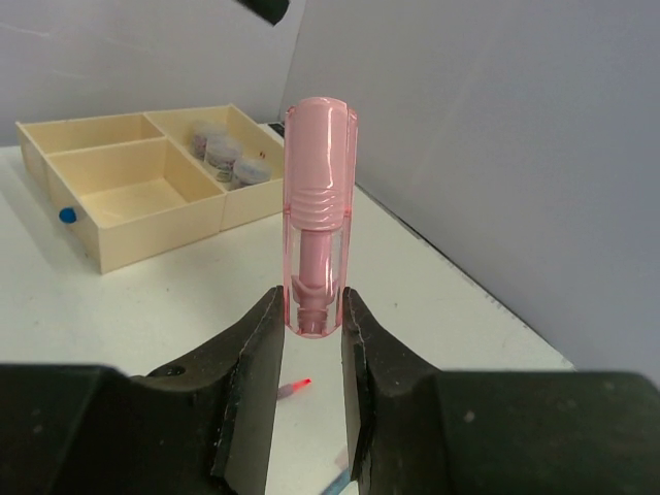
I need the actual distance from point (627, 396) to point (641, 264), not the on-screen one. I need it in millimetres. Approx. 645 mm
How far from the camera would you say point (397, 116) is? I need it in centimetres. Approx. 73.8 cm
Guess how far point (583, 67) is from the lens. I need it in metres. Approx. 0.523 m
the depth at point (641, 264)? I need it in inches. Approx. 21.3 in
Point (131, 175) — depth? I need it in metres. Approx. 0.584 m
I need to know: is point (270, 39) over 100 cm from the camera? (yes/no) No
